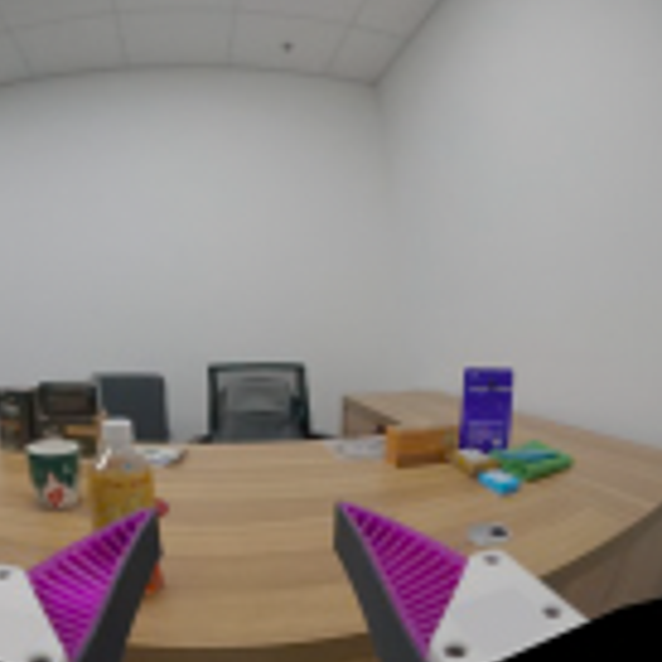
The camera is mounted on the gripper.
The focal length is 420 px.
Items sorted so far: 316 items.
Roughly how far is the spot at pixel column 79, row 297 from the purple box at column 485, row 403 in the actual scene (feet)? A rough figure will do.
Answer: 6 feet.
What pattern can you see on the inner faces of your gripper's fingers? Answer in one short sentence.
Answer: They have a row of parallel ribs.
Check if the large wooden conference table at column 248, row 533 is closer to camera than the brown box at column 422, row 432.
Answer: Yes.
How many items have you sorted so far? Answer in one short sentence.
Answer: I have sorted 316 items so far.
depth from camera for the purple box at column 485, row 403
Use feet. A rough figure will do.
Answer: 3 feet.
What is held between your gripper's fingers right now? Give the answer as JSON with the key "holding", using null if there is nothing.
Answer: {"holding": null}
How far away from the viewer does the spot at pixel column 306, row 118 sit (feet)? A rough figure will do.
Answer: 7 feet.
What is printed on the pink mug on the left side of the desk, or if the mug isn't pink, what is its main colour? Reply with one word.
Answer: Green
